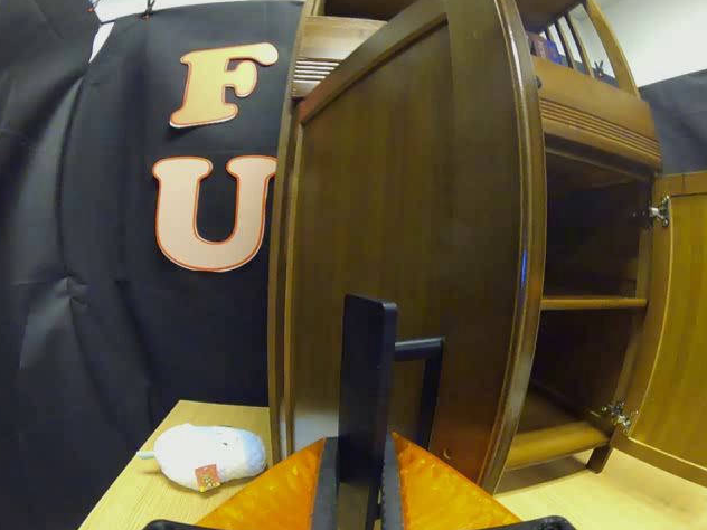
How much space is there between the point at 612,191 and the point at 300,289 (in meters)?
0.583

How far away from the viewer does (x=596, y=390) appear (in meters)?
0.521

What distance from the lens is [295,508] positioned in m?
0.077

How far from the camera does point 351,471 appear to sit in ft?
0.367

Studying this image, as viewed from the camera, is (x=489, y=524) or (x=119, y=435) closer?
(x=489, y=524)

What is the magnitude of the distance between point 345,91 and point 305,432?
0.360 m

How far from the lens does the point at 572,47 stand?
571 millimetres

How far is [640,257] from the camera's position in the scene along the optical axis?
1.474ft

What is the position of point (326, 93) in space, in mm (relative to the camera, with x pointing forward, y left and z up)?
(288, 24, 176)

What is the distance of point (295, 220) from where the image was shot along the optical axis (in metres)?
0.350

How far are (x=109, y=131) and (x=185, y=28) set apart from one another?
1.452 feet

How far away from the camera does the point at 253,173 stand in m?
0.809

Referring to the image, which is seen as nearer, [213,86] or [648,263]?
[648,263]

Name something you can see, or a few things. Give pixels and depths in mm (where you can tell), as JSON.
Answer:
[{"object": "white plush toy", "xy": [210, 454], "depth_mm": 444}, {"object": "light wooden floor", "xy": [126, 518]}]

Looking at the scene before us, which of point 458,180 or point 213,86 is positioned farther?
point 213,86

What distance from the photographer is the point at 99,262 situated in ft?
2.552

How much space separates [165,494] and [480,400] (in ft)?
1.792

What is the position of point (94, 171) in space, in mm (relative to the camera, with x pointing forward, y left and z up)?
(757, 701, 297)
